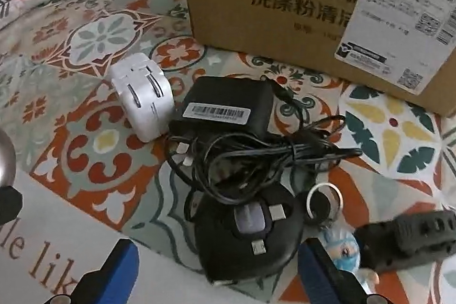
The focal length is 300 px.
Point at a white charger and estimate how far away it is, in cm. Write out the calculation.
Location: (142, 89)
Endpoints: (122, 106), (169, 84)
Apparent size = √((169 − 122)² + (106 − 84)²) = 52 px
Real size ≈ 3.0 cm
Depth = focal length × real size ÷ apparent size = 300 × 3.0 ÷ 52 = 17.3 cm
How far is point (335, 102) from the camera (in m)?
0.202
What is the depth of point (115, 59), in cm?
24.3
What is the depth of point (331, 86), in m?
0.210
